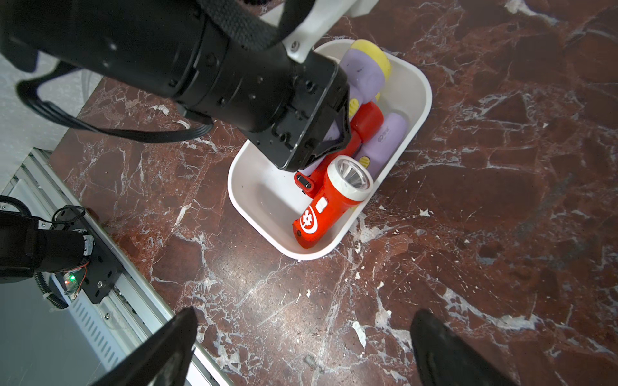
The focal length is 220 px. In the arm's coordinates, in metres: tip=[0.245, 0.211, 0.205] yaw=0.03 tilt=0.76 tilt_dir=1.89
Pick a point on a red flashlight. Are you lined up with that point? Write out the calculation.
Red flashlight: at (346, 189)
Where the gripper would land if it went straight down: (343, 276)
Gap right in the image ~ 0.015 m
Gap up in the image ~ 0.081 m
Image right, in the arm's axes = (cos(yaw), sin(yaw)) = (cos(0.03), sin(0.03)) = (1.000, 0.030)
Image up, in the arm's axes = (-sin(yaw), cos(yaw)) = (-0.030, 1.000)
Move = gap right * image right + gap up * image up = 0.015 * (1.000, 0.030) + 0.081 * (-0.030, 1.000) = (0.013, 0.081) m
Goal = tip + move = (0.245, 0.211) + (0.013, 0.081) = (0.258, 0.292) m
Distance to move = sqrt(0.013**2 + 0.081**2) = 0.082 m
Lined up (within 0.02 m)? 0.082 >= 0.02, so no
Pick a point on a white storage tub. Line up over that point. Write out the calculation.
White storage tub: at (267, 197)
Where the gripper would land if it went straight down: (343, 276)
Gap right in the image ~ -0.108 m
Gap up in the image ~ 0.103 m
Image right, in the arm's axes = (cos(yaw), sin(yaw)) = (cos(0.03), sin(0.03)) = (1.000, 0.030)
Image up, in the arm's axes = (-sin(yaw), cos(yaw)) = (-0.030, 1.000)
Move = gap right * image right + gap up * image up = -0.108 * (1.000, 0.030) + 0.103 * (-0.030, 1.000) = (-0.111, 0.100) m
Goal = tip + move = (0.245, 0.211) + (-0.111, 0.100) = (0.134, 0.311) m
Distance to move = sqrt((-0.111)**2 + 0.100**2) = 0.149 m
Lined up already (within 0.02 m)? 0.149 >= 0.02, so no
